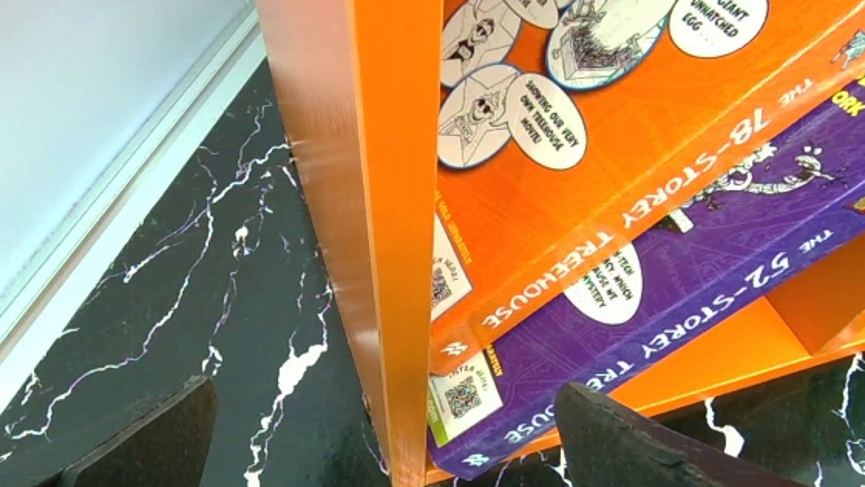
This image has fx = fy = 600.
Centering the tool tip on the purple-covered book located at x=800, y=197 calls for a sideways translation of 10.4 centimetres to the right.
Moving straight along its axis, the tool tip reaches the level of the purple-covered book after 4.0 centimetres.
